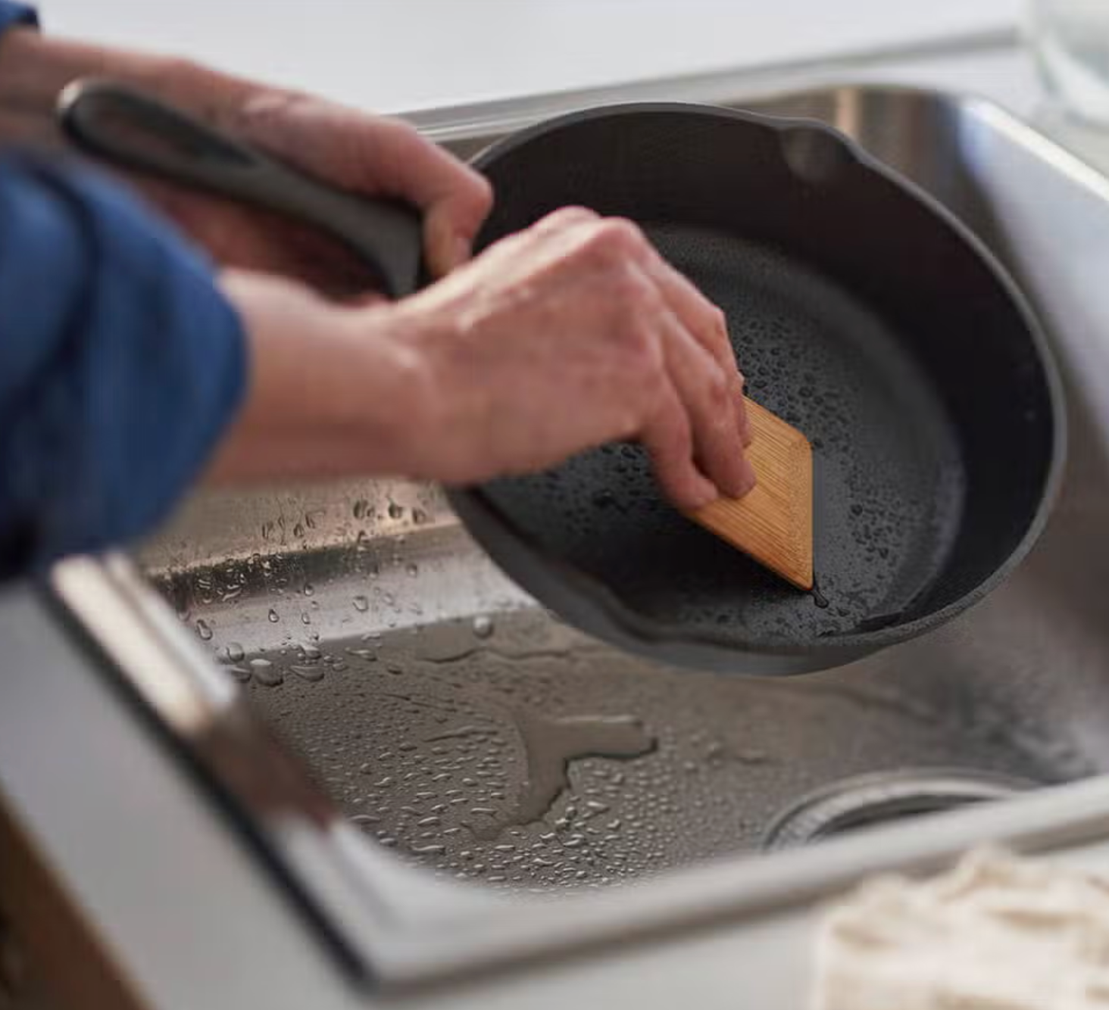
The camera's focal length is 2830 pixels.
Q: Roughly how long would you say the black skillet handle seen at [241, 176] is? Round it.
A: That's around 12cm.
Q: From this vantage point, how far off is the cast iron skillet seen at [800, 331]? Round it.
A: I'd say 108cm.
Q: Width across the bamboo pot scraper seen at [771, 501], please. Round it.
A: Approximately 6cm.
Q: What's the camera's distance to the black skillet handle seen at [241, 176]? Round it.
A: About 88cm from the camera.
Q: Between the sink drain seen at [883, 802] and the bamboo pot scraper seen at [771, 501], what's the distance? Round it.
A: ~16cm
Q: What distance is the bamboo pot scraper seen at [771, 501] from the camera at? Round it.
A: Maybe 97cm.
